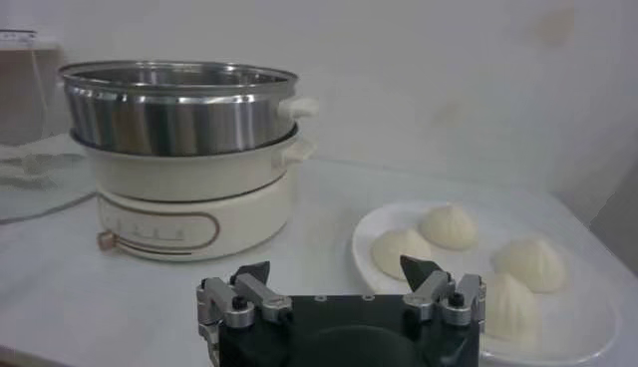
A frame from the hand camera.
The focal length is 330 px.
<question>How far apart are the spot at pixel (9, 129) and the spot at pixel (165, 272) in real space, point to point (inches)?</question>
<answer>38.1 in</answer>
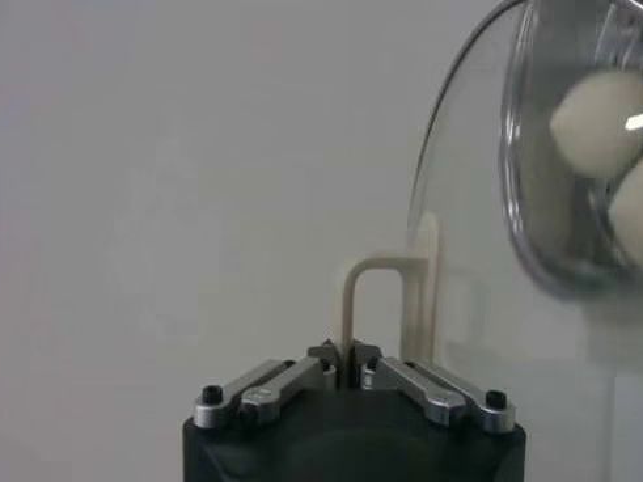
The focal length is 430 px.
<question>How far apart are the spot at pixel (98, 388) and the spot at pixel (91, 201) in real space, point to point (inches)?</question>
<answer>9.9 in</answer>
